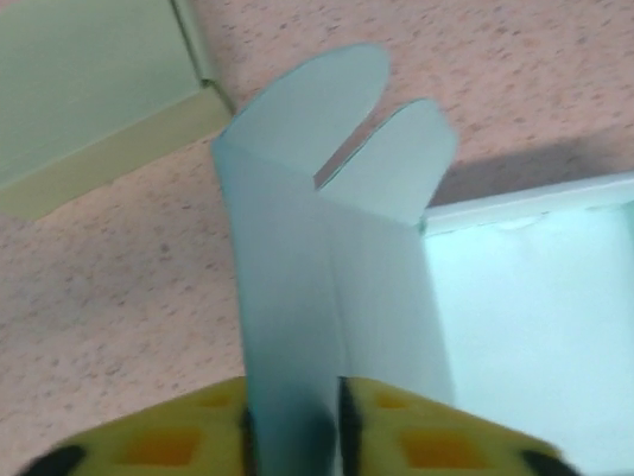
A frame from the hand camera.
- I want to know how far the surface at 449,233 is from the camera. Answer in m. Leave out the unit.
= 0.241
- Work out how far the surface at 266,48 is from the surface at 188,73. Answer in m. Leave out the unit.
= 0.060
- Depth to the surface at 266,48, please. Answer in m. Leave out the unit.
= 0.270
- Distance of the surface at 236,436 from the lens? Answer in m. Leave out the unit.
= 0.065
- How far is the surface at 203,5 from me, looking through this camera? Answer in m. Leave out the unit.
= 0.280
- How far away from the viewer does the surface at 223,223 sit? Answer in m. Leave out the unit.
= 0.261
